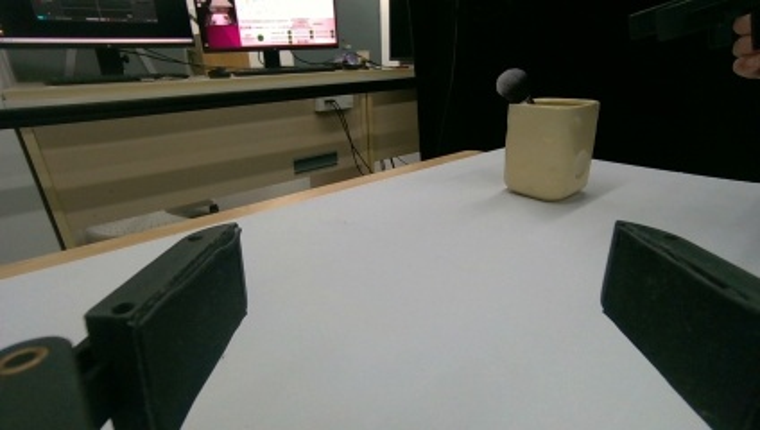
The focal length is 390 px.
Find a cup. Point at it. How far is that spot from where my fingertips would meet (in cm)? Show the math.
Where the fingertips would meet: pixel (413, 241), depth ≈ 11.4 cm
Cup: pixel (549, 149), depth ≈ 43.2 cm
Forward = object depth - fingertip depth = 43.2 - 11.4 = 31.8 cm
Right of the fingertips ≈ 17.8 cm
Down from the fingertips ≈ -8.1 cm
Total distance = √(forward² + right² + down²) = √(31.8² + 17.8² + (-8.1)²) = 37.3 cm
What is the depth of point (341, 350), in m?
0.235
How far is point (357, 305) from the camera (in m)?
0.278
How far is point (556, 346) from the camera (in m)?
0.231
